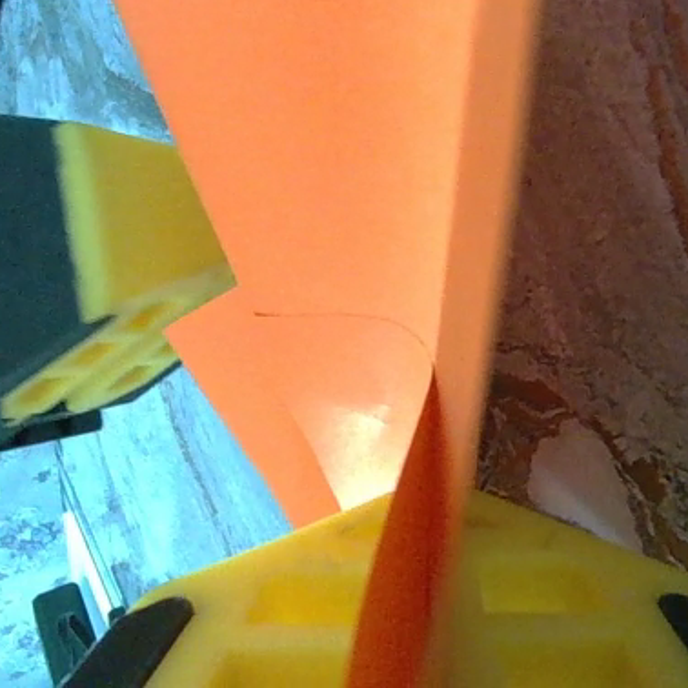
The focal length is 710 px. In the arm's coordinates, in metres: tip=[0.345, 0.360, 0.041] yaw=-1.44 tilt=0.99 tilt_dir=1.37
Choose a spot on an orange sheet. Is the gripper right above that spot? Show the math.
Orange sheet: at (350, 73)
Where the gripper would land: (543, 475)
Error right in the image ≈ -0.032 m
Error up in the image ≈ 0.060 m
Image right, in the arm's axes = (cos(yaw), sin(yaw)) = (cos(-1.44), sin(-1.44)) = (0.130, -0.991)
Image up, in the arm's axes = (-sin(yaw), cos(yaw)) = (0.991, 0.130)
Move = error right × image right + error up × image up = -0.032 × (0.130, -0.991) + 0.060 × (0.991, 0.130) = (0.055, 0.040) m
New position = tip + move = (0.345, 0.360) + (0.055, 0.040) = (0.400, 0.400) m
Distance to move = √(0.055² + 0.040²) = 0.068 m
Lined up (within 0.02 m)? 0.068 ≥ 0.02, so no
